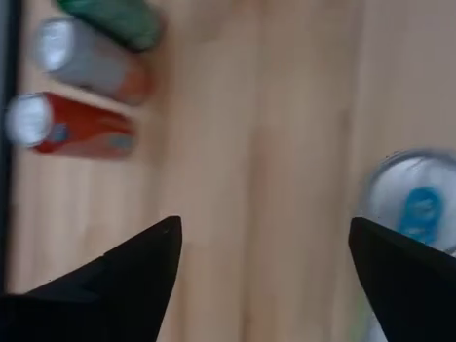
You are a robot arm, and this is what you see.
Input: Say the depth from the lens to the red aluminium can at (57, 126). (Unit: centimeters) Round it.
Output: 30
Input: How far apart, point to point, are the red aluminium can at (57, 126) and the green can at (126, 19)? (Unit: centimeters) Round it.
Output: 14
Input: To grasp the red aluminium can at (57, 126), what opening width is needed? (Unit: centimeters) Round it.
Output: 5
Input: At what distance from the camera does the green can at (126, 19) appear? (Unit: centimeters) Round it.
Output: 34
